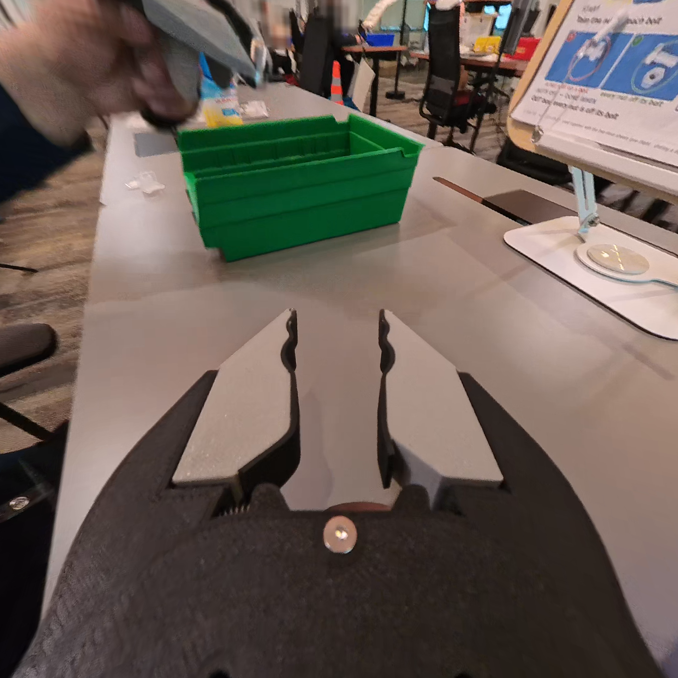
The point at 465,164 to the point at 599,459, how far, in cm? 63.6
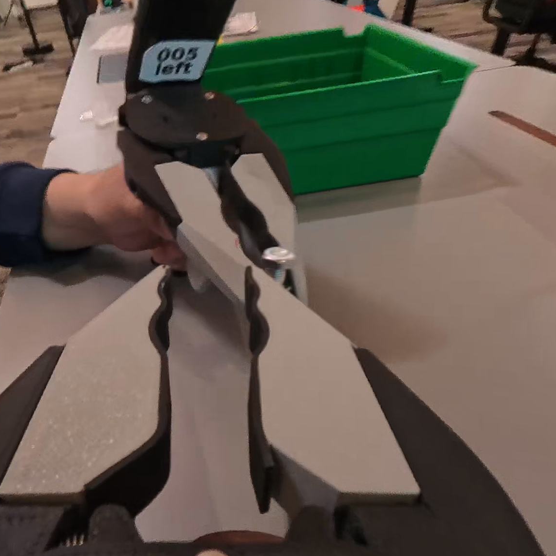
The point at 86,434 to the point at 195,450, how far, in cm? 15.7
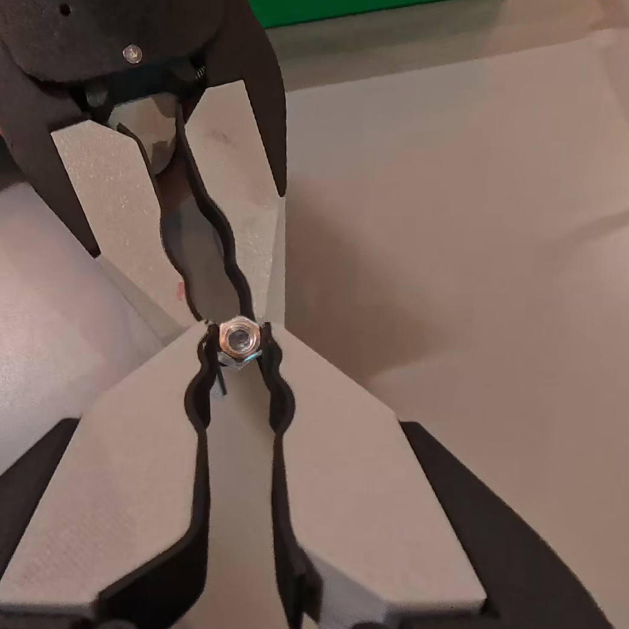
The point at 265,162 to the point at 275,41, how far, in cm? 20.6
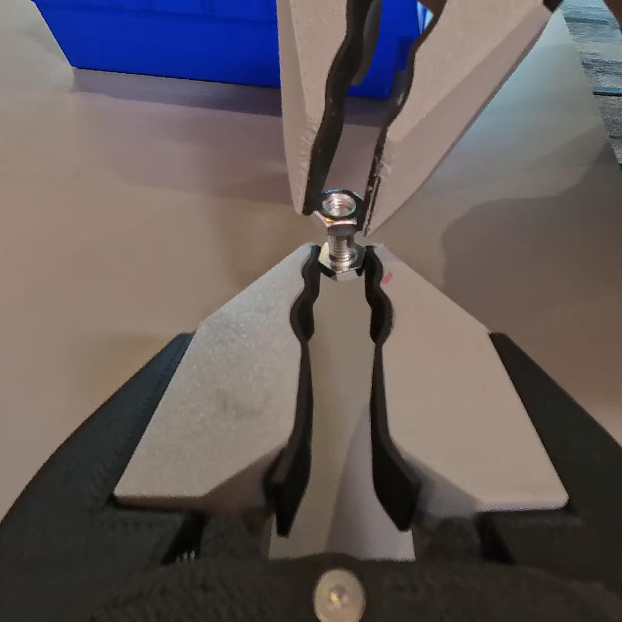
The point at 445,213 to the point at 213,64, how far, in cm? 22.1
